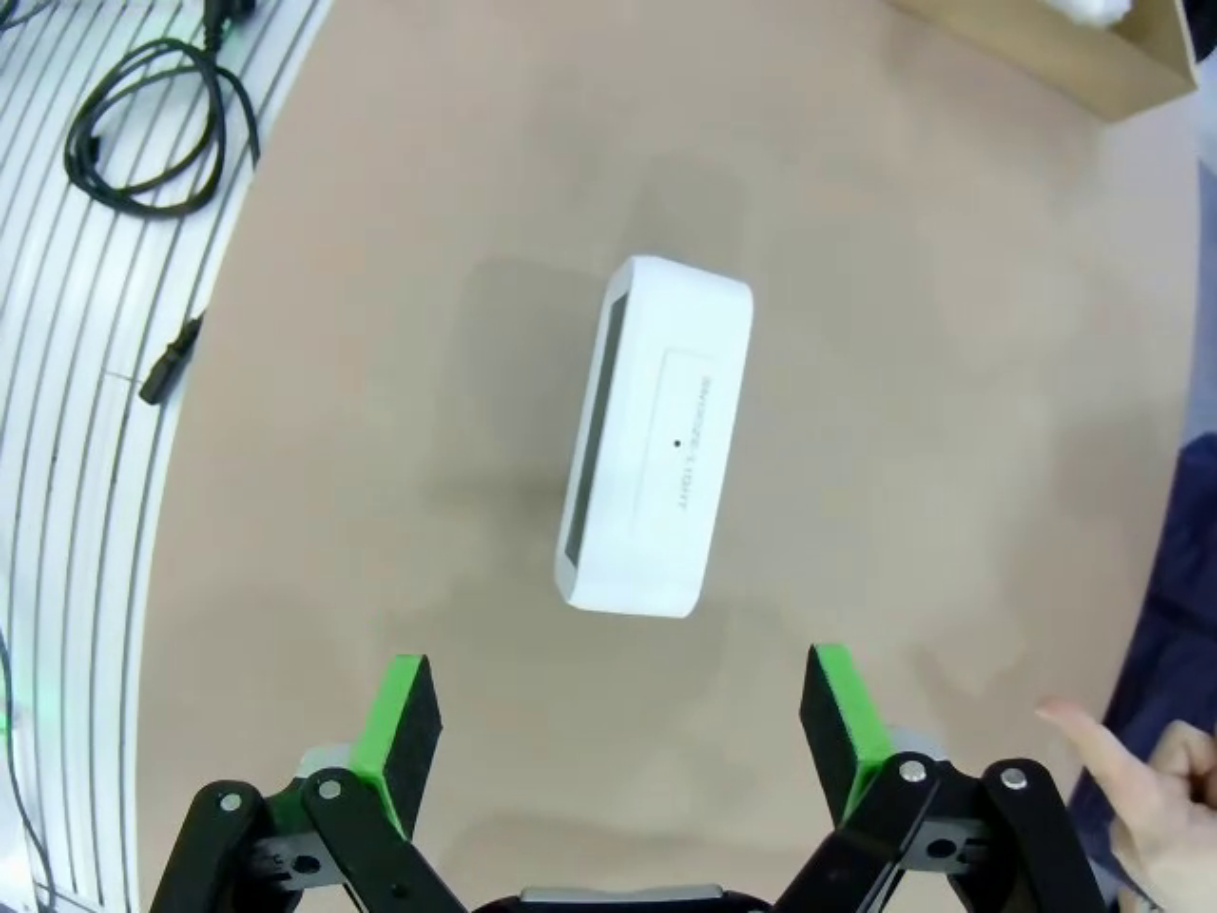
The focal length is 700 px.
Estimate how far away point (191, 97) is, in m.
0.384
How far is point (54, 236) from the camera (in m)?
0.377
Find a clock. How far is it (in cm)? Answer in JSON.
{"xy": [656, 438], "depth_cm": 24.5}
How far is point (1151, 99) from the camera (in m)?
0.303
